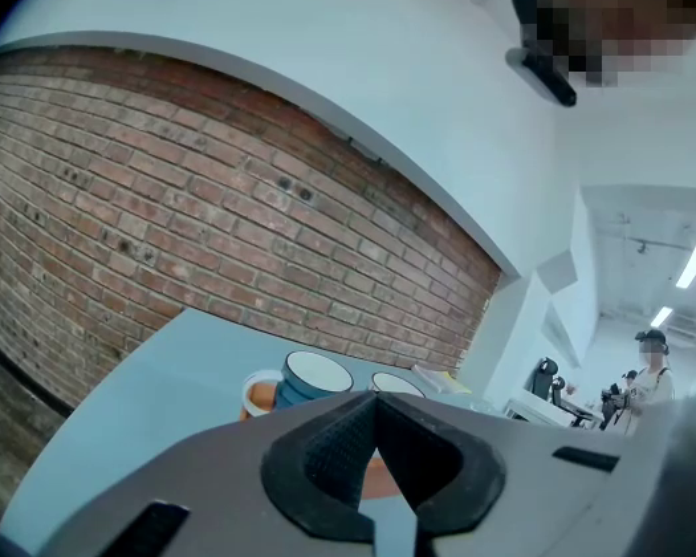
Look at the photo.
Prompt: Estimate the distance from the camera to the point at 436,228. Answer in centimeters.
Response: 76 cm

Prompt: i need the depth for the point at 338,257
Answer in centimeters.
Response: 64 cm

Prompt: What's the distance to the point at 367,277 from the camera position, in centimeters?
Response: 68 cm

Prompt: Can you measure the point at 367,277 to the point at 362,373, in centimeters?
Response: 32 cm

Prompt: For this photo, is the point at 513,244 or the point at 362,373 closer to the camera?
Response: the point at 362,373

Prompt: Give me the direct distance from the point at 283,326 to the point at 513,244. Answer in centimeters.
Response: 103 cm

Prompt: Kindly provide the distance between the point at 353,344 and the point at 338,257. Answer in centimeters.
Response: 31 cm

